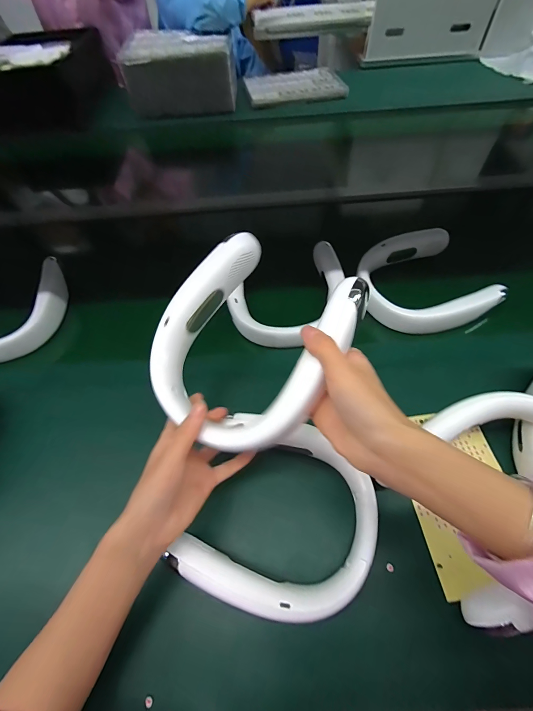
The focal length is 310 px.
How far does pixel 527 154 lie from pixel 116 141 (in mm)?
2065

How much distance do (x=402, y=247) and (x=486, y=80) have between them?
1.108 meters

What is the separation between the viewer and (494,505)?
0.654 feet

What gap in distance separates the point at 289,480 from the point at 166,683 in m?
0.214

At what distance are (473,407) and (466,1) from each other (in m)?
1.514

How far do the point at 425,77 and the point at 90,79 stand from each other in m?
1.225

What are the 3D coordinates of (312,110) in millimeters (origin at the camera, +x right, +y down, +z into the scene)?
(163, -857, 1087)

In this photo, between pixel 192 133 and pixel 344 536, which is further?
pixel 192 133

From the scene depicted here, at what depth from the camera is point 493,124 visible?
1.232 meters

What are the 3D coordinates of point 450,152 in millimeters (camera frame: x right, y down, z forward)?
(802, -884, 1348)

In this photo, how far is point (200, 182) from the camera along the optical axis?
1.235m

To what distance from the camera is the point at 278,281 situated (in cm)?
106.0

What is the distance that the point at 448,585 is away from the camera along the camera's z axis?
310mm

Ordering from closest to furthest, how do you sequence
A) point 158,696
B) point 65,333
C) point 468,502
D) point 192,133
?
point 468,502 → point 158,696 → point 65,333 → point 192,133

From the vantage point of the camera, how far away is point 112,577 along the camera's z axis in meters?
0.252

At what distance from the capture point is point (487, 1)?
104.6 centimetres

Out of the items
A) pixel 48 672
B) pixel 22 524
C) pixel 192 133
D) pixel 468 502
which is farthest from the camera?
pixel 192 133

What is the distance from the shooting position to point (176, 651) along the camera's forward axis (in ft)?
0.998

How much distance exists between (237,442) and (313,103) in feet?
4.010

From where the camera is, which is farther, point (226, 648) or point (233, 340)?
point (233, 340)

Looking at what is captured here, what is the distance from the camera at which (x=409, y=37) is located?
1.114 meters

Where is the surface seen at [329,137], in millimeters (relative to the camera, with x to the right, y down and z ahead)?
(277, -957, 1361)

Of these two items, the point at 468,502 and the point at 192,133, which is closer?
the point at 468,502
